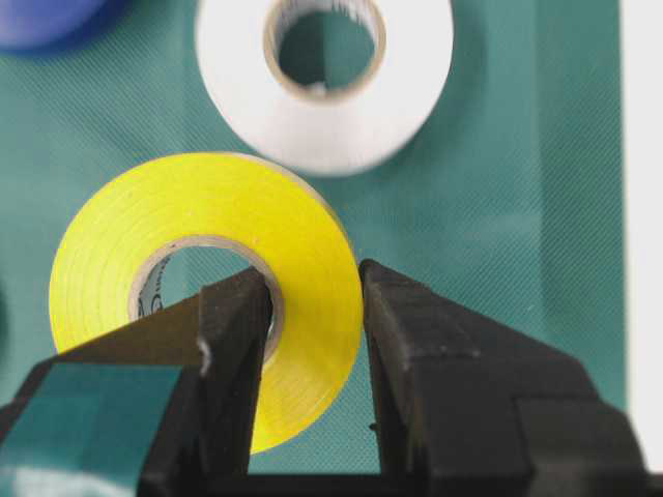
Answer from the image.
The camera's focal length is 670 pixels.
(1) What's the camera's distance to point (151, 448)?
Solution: It's roughly 7.8cm from the lens.
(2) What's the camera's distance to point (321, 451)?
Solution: It's roughly 22.4cm from the lens.
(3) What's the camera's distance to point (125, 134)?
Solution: It's roughly 22.2cm from the lens.
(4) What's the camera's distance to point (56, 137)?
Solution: It's roughly 22.3cm from the lens.
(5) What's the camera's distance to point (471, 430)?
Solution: It's roughly 7.8cm from the lens.
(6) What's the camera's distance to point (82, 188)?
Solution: It's roughly 22.3cm from the lens.
